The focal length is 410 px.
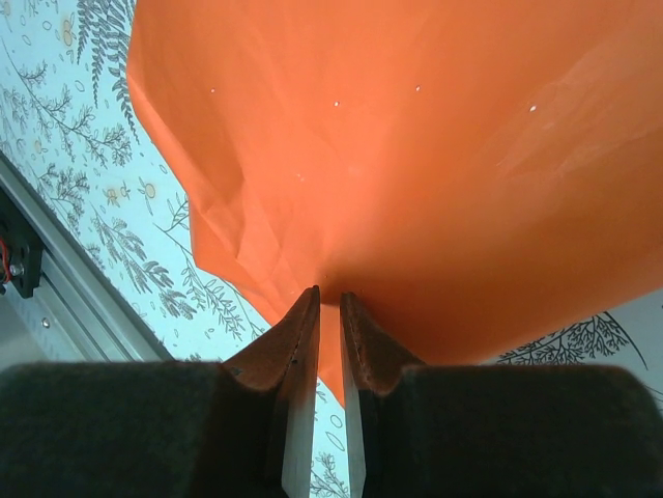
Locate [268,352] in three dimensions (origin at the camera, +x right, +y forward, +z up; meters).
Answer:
(-0.014, 0.088, -0.023)

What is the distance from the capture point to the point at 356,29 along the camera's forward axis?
125 mm

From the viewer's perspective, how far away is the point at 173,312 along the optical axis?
0.789 feet

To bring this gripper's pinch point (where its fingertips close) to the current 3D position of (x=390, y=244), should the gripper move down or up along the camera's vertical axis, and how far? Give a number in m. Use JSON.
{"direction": "up", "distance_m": 0.020}

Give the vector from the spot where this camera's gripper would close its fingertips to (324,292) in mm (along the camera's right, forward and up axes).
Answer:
(-2, 5, 2)

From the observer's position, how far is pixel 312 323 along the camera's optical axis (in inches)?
4.76

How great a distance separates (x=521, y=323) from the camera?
127mm

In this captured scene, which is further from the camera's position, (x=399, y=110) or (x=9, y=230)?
(x=9, y=230)

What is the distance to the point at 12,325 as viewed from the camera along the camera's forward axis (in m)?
0.417

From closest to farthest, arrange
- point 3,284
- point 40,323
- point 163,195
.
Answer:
point 163,195, point 40,323, point 3,284

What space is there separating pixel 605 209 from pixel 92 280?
0.312 meters

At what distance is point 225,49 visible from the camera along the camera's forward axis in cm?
15.0

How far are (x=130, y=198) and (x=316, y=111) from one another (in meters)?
0.152

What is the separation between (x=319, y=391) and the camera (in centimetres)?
18.7

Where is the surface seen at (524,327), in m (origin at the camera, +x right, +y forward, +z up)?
(0.060, 0.127, -0.025)

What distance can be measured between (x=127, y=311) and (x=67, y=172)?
10.3 centimetres

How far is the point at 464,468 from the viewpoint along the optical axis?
0.030m

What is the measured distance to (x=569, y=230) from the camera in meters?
0.110

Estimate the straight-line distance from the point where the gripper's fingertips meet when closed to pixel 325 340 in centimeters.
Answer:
2.2

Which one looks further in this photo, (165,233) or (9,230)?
(9,230)

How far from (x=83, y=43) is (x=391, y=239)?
0.218m

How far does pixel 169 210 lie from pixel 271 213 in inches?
3.57

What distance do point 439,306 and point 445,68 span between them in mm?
73

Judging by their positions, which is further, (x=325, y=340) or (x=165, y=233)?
(x=165, y=233)

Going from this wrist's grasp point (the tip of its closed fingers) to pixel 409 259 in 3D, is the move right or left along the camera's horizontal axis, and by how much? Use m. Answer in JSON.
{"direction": "right", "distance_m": 0.027}

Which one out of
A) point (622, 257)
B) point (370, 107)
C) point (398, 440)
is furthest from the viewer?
point (370, 107)

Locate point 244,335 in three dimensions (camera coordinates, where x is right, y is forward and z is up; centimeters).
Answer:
(-4.5, 20.7, -4.5)
